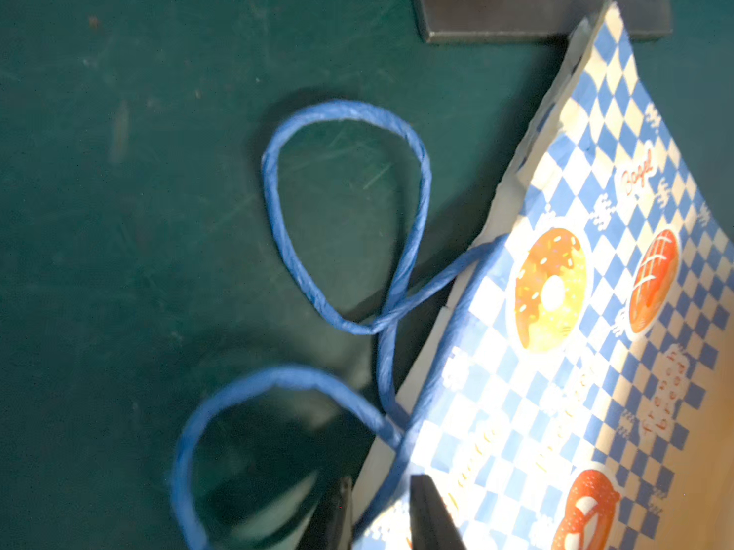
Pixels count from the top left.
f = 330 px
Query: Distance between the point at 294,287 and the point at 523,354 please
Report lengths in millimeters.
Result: 83 mm
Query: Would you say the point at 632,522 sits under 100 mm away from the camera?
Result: No
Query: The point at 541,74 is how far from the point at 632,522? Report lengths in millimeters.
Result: 192 mm
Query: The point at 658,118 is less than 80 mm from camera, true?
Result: No
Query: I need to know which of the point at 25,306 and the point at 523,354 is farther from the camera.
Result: The point at 523,354
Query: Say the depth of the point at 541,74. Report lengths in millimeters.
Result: 128 mm
